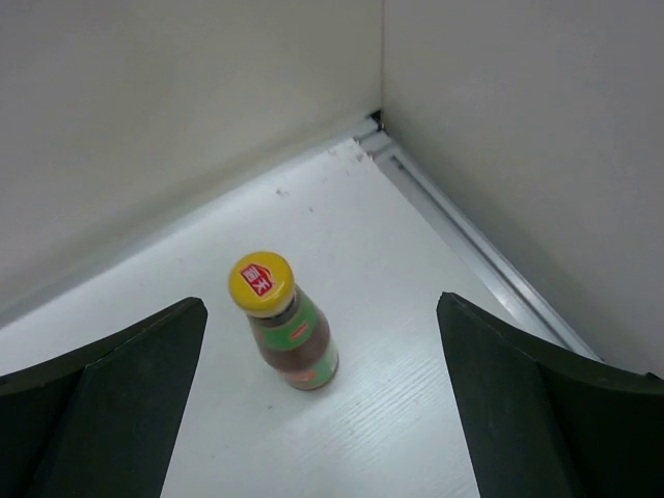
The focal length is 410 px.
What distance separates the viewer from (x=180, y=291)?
420mm

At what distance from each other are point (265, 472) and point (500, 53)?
38.2cm

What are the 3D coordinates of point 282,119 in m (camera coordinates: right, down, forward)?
(-0.057, -0.148, 0.455)

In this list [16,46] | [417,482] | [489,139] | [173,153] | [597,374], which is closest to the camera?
[597,374]

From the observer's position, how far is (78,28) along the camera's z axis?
0.282m

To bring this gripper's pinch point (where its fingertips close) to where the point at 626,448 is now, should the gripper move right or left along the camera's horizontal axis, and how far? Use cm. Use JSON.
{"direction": "right", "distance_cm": 4.5}

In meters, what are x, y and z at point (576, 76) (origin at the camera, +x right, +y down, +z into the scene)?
(0.159, -0.116, 0.264)

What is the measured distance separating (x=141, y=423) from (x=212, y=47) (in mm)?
332

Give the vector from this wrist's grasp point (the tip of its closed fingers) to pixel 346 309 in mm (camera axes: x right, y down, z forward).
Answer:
(17, 36, 246)

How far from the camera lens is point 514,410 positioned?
0.086 m

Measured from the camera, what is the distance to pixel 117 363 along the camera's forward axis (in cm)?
9.0

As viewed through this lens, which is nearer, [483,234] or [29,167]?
[29,167]

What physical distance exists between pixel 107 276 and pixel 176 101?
8.00 inches

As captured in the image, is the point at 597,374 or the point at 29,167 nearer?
the point at 597,374

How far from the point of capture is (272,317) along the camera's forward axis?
218 millimetres

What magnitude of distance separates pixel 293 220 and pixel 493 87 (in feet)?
0.765

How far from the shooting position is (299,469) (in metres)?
0.333

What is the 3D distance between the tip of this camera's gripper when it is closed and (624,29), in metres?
0.233

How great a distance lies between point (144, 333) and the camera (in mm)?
105

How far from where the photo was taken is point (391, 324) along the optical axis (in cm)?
38.5

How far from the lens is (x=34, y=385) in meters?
0.072

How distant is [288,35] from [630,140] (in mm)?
289

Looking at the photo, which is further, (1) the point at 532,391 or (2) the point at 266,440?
(2) the point at 266,440

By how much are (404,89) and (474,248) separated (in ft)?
0.629

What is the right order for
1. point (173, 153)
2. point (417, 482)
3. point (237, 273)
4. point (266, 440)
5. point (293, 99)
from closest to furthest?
point (237, 273)
point (417, 482)
point (266, 440)
point (173, 153)
point (293, 99)

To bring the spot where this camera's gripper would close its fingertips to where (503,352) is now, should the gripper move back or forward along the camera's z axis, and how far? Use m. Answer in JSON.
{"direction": "back", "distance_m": 0.058}

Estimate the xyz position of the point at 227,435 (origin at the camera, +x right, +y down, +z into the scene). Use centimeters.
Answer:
(-9.1, 15.8, 35.0)
